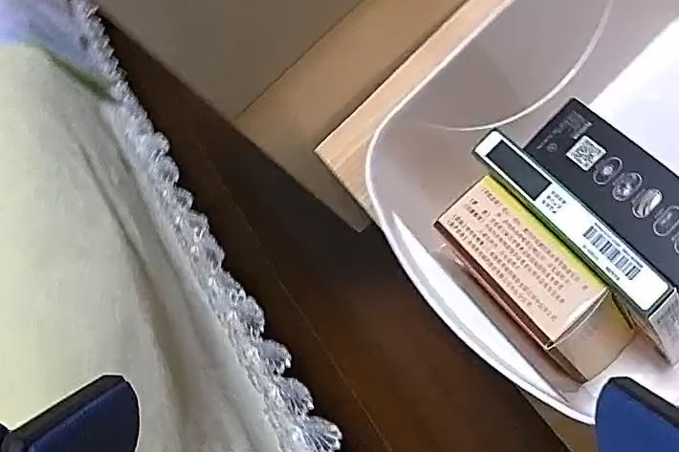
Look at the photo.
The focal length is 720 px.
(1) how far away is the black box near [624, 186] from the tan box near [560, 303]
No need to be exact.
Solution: 0.07 meters
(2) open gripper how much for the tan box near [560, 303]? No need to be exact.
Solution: 0.04 meters
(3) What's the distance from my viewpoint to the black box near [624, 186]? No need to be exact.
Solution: 0.35 meters
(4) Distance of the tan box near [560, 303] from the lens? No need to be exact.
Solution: 0.34 meters
